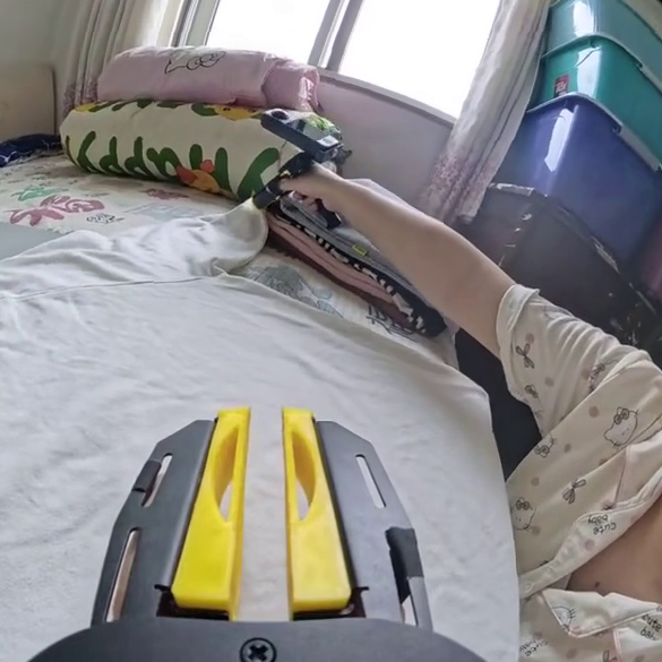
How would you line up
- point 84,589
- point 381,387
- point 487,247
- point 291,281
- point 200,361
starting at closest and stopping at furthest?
point 84,589 → point 200,361 → point 381,387 → point 291,281 → point 487,247

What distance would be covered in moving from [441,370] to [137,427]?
19.54 inches

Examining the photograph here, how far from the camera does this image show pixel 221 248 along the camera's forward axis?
2.306ft

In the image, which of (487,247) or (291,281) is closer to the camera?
(291,281)

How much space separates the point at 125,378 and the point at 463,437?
45.9 cm

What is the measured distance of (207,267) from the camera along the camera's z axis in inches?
21.63

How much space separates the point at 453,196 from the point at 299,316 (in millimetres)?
1445

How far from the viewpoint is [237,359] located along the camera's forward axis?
0.383m

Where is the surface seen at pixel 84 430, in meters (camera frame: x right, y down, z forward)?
(-0.222, 0.081, 0.218)

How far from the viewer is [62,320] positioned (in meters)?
0.318

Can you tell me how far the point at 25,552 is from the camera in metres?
0.115

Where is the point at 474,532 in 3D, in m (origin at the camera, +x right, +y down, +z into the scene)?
(0.180, 0.219, 0.304)

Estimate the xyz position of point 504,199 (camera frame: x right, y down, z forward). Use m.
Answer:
(0.735, -0.573, 1.224)

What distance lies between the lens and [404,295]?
28.50 inches

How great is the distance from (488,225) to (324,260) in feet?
3.214

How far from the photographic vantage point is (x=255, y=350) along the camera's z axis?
0.409m

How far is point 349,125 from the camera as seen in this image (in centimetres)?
168.2

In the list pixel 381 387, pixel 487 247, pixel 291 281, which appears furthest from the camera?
pixel 487 247

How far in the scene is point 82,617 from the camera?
0.104 metres

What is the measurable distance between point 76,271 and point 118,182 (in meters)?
0.958

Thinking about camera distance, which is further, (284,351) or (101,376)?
(284,351)

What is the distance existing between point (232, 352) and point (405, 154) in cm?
173.8

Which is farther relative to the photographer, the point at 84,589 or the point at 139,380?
the point at 139,380
